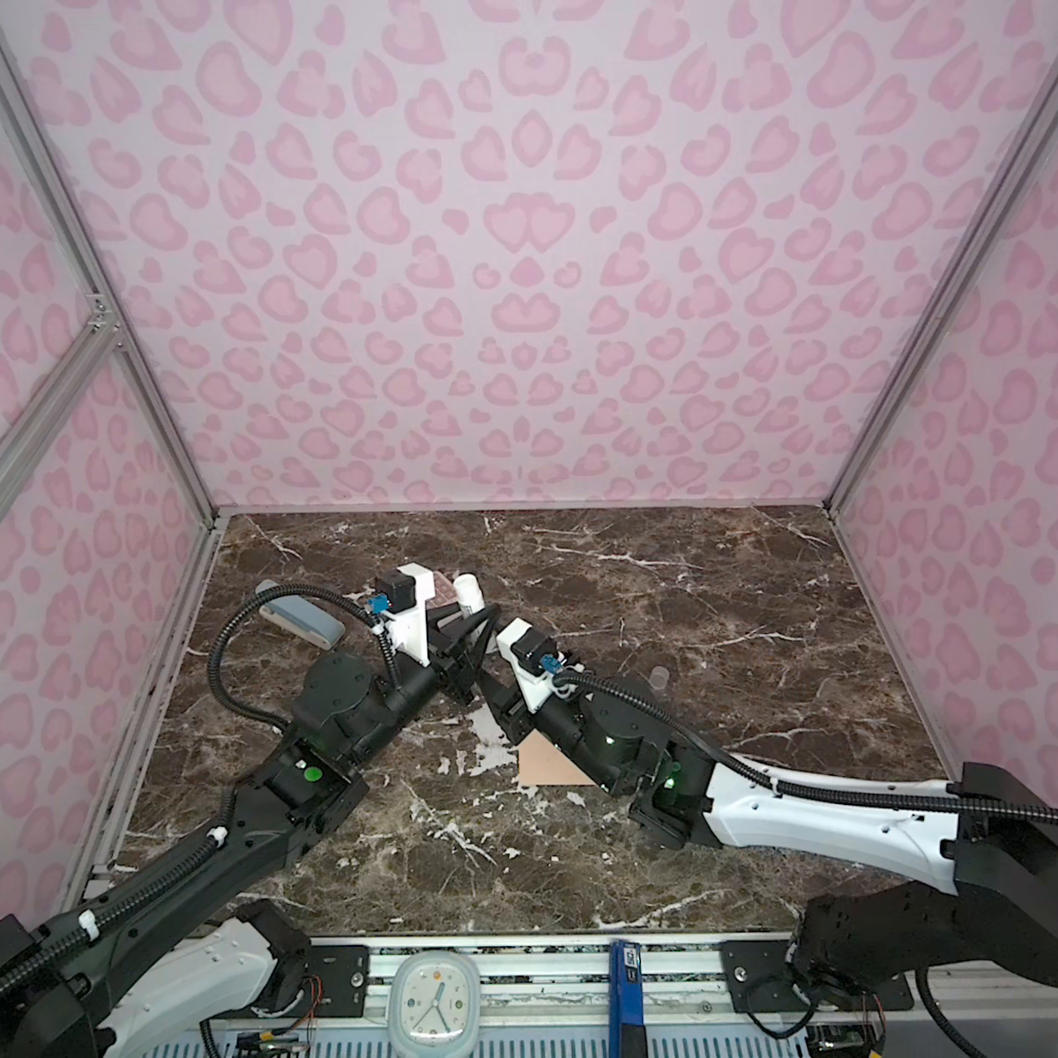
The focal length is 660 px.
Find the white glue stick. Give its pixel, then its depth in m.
(470, 597), 0.664 m
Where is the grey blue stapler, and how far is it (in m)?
(302, 616), 1.027 m
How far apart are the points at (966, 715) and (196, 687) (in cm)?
113.9
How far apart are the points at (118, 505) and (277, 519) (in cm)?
27.6
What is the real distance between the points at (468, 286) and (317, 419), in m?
0.348
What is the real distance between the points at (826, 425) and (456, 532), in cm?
67.1
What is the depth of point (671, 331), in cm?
100.9
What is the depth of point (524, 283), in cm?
95.4
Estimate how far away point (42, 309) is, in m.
0.834
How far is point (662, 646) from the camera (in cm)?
104.2
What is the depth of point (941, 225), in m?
0.882
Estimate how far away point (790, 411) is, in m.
1.124
